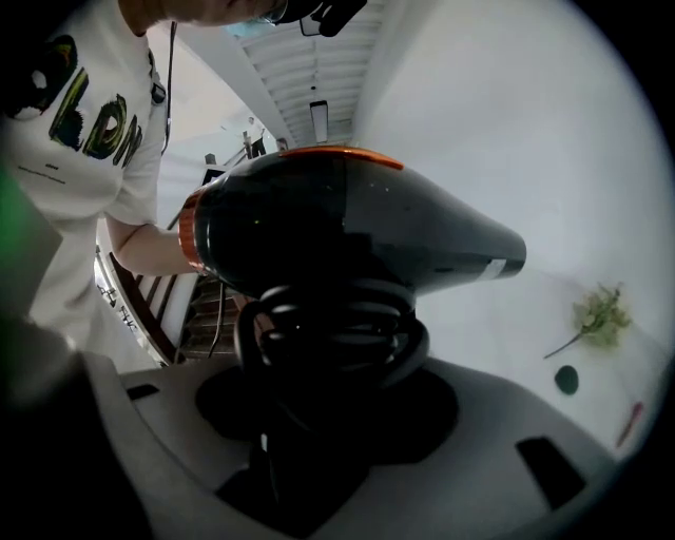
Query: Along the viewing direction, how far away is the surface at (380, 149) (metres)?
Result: The surface at (380, 149) sits about 1.632 m away.
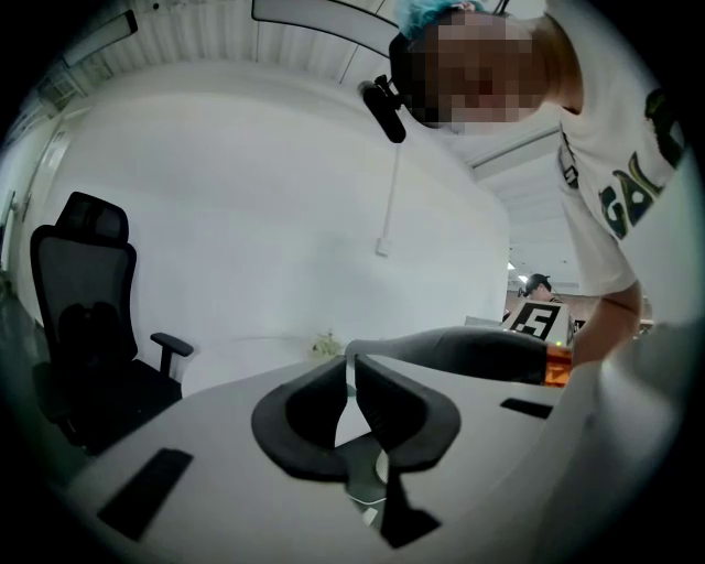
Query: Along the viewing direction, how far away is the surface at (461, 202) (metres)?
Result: The surface at (461, 202) sits about 1.202 m away.
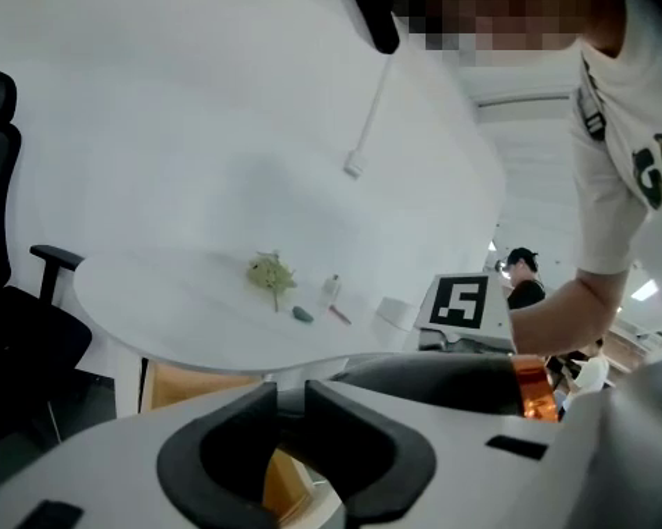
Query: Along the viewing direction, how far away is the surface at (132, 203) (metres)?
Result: The surface at (132, 203) sits about 0.489 m away.
